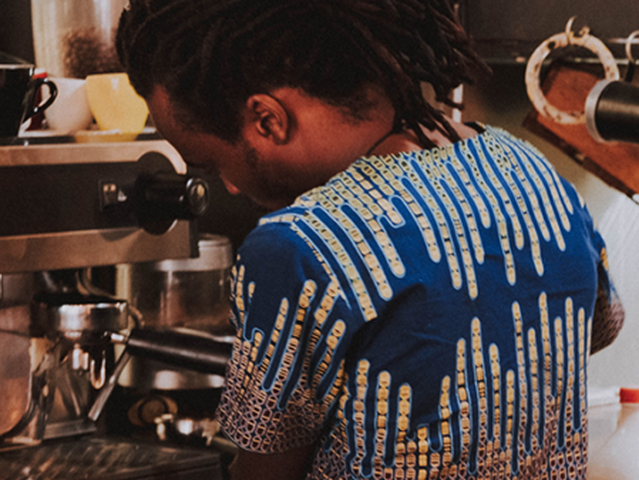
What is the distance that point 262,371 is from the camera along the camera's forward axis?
1.64 metres

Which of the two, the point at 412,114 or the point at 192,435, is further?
the point at 192,435

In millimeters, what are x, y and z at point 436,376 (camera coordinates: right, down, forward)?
(114, 134, 1620)

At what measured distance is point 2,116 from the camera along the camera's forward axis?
2120mm

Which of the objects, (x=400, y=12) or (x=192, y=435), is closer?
(x=400, y=12)

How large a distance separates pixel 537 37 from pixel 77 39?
2.33 feet

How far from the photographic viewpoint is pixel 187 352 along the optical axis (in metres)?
2.23

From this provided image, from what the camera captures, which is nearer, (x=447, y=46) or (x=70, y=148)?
(x=447, y=46)

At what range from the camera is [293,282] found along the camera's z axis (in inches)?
63.2

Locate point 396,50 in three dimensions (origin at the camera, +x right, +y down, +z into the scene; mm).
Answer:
(80, -196, 1725)

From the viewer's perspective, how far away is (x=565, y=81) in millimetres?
2610

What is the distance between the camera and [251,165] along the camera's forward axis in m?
1.75

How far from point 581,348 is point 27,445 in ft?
2.84

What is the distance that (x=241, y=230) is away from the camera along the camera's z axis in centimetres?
274

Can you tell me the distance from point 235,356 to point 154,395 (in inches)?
33.2

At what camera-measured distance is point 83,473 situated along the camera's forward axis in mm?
2120

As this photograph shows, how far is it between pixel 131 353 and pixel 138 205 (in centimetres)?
21

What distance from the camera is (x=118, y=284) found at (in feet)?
8.14

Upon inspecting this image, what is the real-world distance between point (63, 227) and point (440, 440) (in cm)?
69

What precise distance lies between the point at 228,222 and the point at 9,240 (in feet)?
2.45

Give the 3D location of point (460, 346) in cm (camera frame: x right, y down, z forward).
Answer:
(14, 10, 162)
